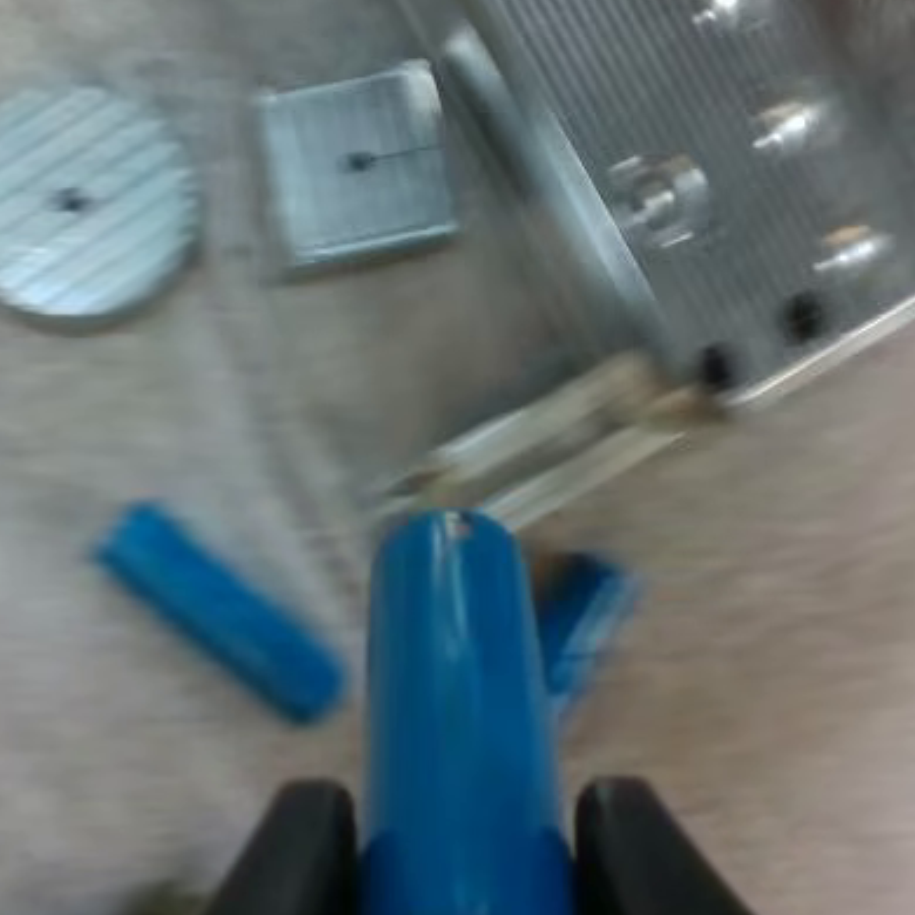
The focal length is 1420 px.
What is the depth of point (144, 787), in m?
0.327
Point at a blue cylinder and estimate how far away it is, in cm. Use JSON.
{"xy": [468, 850], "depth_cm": 10.1}
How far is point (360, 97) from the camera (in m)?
0.316
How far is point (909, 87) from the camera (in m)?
0.308
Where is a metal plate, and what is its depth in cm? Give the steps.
Position in the image: (71, 202)
Opposite edges: (21, 312), (128, 98)
Size in pixels = sqrt((128 - 21)^2 + (312 - 98)^2) = 239 px
True size: about 5.2 cm
Depth = focal length * true size / size in pixels = 1420 * 5.2 / 239 = 30.9 cm
